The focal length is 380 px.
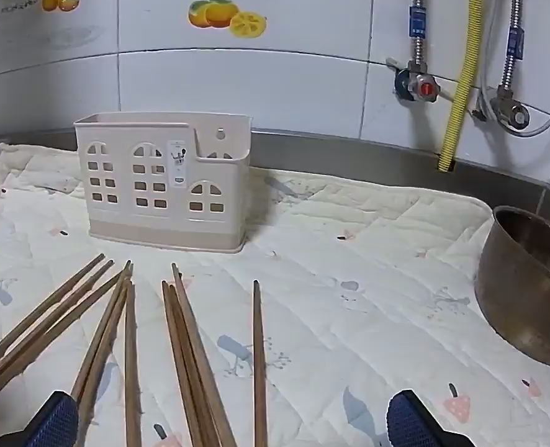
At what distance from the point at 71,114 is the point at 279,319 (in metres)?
0.435

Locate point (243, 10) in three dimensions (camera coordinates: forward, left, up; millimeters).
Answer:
(442, 32, 279)

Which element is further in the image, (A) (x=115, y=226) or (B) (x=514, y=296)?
(A) (x=115, y=226)

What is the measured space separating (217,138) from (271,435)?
31.9cm

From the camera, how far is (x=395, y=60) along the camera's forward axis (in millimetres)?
455

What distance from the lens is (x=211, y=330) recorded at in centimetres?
30.4

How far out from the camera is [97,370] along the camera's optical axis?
241 mm

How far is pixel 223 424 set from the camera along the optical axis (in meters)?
0.214

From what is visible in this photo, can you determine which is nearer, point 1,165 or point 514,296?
point 514,296

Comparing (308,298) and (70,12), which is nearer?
(308,298)

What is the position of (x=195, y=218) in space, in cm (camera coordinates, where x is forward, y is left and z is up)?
(40.7, 8.6, 0.6)

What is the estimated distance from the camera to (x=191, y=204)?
40.0cm

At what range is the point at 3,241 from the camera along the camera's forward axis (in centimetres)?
40.1

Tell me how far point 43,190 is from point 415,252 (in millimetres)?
531

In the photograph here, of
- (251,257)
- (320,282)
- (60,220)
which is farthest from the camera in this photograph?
(60,220)

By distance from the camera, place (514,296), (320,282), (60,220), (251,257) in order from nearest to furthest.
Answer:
(514,296)
(320,282)
(251,257)
(60,220)

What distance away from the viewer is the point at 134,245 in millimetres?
422

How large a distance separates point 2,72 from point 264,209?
478 mm

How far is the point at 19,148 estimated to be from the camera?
471mm

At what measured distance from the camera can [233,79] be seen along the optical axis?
18.99 inches

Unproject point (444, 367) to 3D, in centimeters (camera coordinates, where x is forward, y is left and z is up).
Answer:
(28.6, -14.8, -11.5)

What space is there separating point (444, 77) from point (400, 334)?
0.353 m

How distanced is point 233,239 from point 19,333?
0.244m
